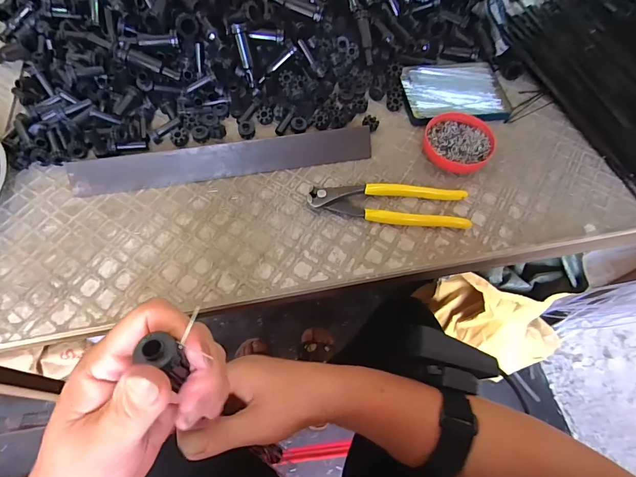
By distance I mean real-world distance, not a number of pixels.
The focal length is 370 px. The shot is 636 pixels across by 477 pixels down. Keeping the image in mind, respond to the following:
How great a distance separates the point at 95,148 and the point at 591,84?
612 mm

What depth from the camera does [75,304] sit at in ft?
1.09

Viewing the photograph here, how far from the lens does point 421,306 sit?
1.951ft

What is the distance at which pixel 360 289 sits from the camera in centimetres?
113.8

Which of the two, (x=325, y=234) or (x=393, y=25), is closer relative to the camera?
(x=325, y=234)

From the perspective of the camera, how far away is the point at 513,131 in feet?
1.53

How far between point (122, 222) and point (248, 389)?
0.22m

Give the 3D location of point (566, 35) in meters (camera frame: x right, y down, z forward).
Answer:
(0.337, -0.275, 0.506)

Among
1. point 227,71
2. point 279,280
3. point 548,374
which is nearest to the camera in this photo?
point 279,280

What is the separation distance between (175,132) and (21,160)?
0.16 m

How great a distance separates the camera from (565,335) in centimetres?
94.8

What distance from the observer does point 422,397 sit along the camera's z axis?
276 millimetres

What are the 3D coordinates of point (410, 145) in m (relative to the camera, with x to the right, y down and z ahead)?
(0.110, -0.111, 0.444)

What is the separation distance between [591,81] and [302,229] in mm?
432

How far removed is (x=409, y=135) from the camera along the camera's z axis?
0.45 m

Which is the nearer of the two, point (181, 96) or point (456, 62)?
point (181, 96)

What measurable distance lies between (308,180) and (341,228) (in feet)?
0.23

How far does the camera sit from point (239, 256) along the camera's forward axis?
1.182ft

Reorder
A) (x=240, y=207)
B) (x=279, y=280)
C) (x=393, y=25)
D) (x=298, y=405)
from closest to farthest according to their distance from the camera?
(x=298, y=405), (x=279, y=280), (x=240, y=207), (x=393, y=25)

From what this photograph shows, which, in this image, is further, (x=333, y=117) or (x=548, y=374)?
(x=548, y=374)

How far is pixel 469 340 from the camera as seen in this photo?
0.84m

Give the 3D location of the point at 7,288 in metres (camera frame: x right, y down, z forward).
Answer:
(-0.281, 0.045, 0.339)

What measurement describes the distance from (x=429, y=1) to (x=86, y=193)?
48.9cm
